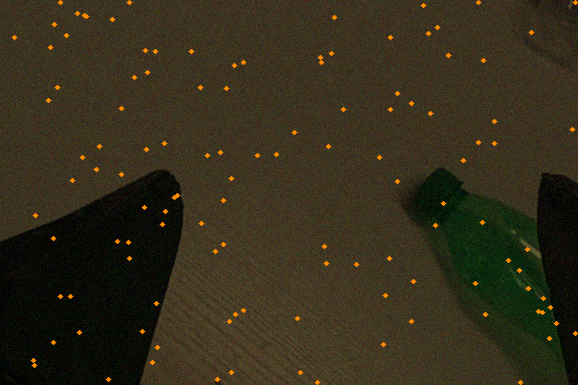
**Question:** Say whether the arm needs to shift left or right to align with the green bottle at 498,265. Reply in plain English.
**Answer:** Should be right.

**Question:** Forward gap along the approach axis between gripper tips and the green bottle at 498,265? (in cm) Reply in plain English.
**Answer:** Estimated 9.2 centimetres.

